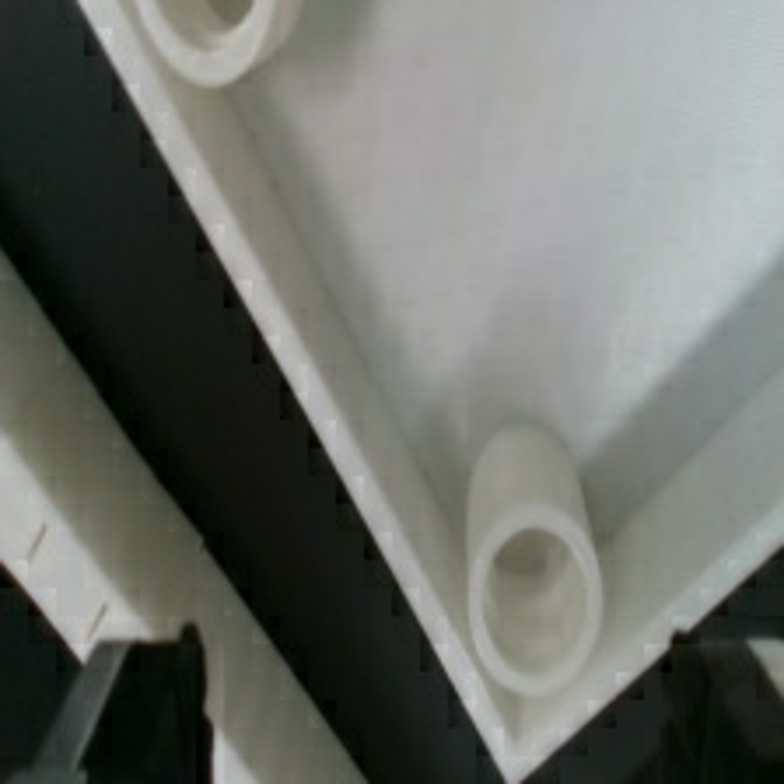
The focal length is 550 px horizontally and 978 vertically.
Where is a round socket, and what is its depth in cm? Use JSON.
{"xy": [533, 561], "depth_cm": 16.4}
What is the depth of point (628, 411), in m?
0.150
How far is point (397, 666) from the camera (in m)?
0.179
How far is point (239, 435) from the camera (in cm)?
16.4
